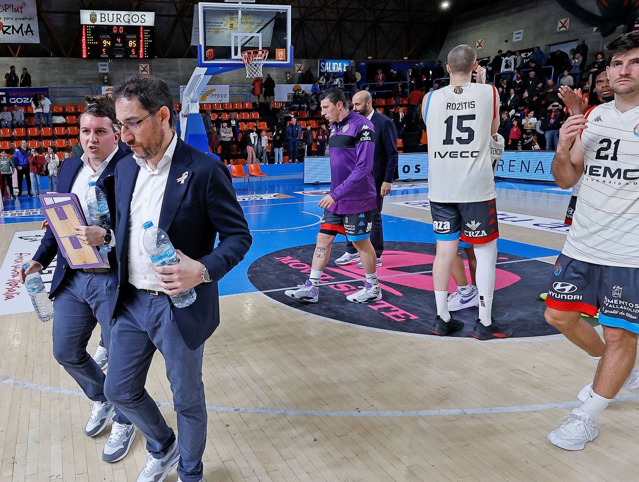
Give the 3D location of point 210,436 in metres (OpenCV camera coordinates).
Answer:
(-0.64, 1.15, 3.41)

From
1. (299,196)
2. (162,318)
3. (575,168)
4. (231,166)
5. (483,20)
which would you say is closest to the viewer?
(162,318)

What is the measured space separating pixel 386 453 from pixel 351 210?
291cm

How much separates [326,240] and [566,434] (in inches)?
124

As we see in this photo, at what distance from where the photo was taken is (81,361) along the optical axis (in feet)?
10.6

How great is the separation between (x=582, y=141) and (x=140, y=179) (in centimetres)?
225

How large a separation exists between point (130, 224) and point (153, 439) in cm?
110

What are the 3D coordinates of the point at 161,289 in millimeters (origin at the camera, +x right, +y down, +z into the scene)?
(-680, 210, 2527)

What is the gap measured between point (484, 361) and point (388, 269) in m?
2.97

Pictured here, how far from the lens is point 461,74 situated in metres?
4.56

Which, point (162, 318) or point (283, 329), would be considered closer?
point (162, 318)

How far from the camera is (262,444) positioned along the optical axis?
10.9 ft

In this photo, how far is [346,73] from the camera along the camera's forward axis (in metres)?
25.8

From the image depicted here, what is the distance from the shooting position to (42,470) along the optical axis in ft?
10.1

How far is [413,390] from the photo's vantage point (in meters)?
3.91

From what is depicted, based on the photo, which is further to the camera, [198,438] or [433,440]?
[433,440]

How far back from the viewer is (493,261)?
187 inches

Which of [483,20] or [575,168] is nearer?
[575,168]

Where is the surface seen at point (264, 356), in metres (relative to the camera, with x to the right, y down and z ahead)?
(-0.43, 0.91, 4.57)

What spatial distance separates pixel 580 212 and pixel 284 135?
2018 cm

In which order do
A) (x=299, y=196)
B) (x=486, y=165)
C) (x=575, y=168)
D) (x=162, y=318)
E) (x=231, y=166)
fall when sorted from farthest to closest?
1. (x=231, y=166)
2. (x=299, y=196)
3. (x=486, y=165)
4. (x=575, y=168)
5. (x=162, y=318)

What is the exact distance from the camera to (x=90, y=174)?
324cm

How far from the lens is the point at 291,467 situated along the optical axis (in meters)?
3.06
